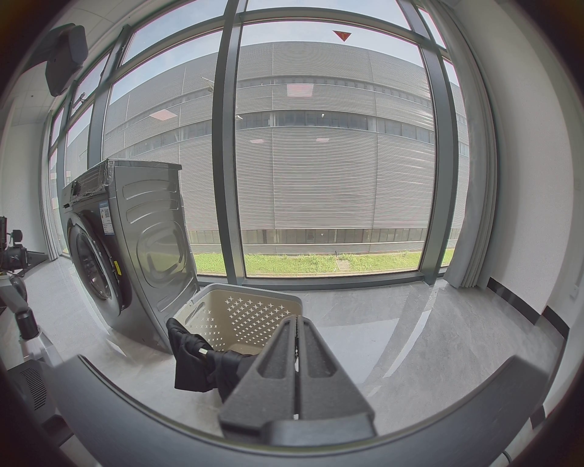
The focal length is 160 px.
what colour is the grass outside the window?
bright green

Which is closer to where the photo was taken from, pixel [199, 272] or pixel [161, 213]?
Pixel [161, 213].

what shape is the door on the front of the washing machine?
the door is round.

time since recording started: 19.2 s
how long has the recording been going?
19.2 s

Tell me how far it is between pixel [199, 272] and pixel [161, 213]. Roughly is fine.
73 cm.

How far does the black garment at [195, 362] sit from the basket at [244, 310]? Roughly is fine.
28 cm.

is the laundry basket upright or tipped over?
it's standing upright on the floor.

